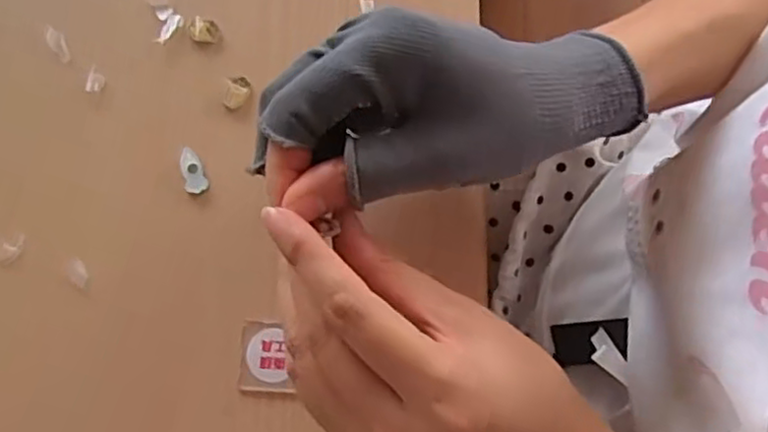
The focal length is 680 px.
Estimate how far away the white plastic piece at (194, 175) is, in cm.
31.7
